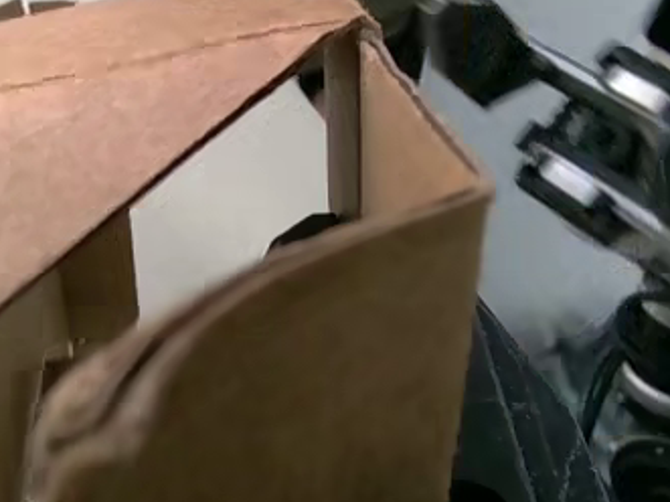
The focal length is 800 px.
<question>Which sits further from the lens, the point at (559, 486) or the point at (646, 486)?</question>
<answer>The point at (646, 486)</answer>
